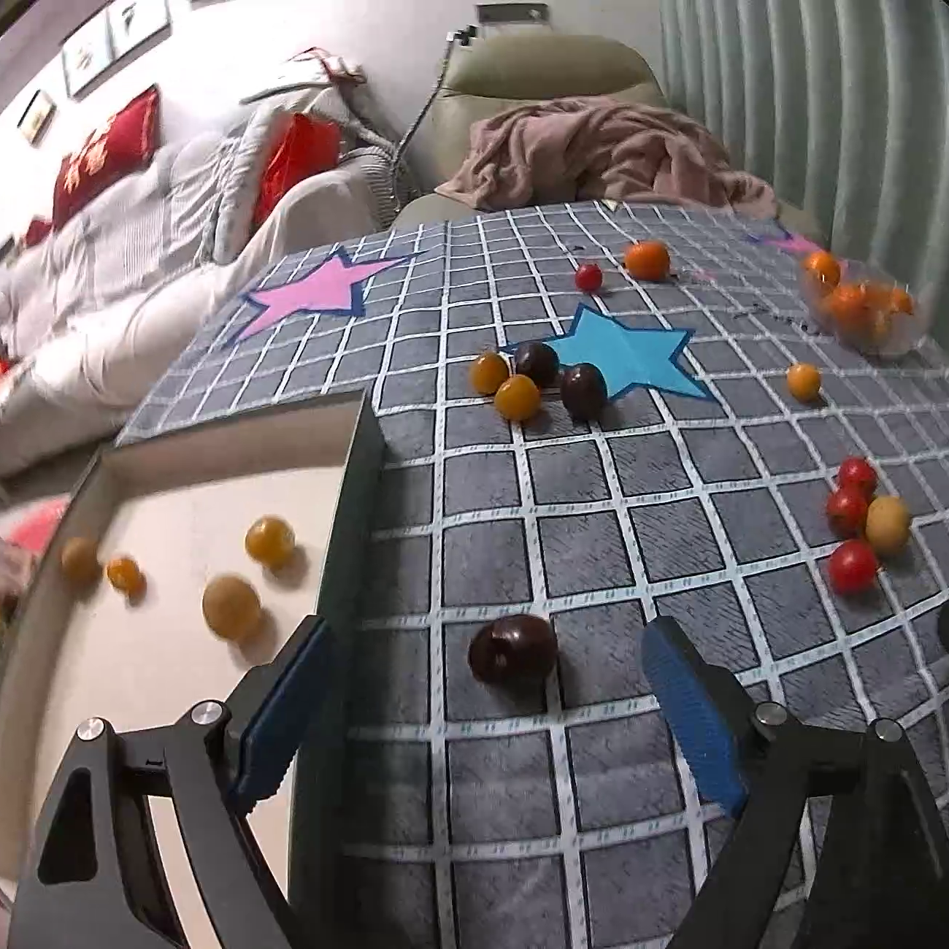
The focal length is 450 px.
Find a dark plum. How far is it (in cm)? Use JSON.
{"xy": [511, 649], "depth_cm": 12.9}
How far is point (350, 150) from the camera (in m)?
1.091
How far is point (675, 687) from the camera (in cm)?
8.5
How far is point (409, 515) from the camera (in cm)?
19.5
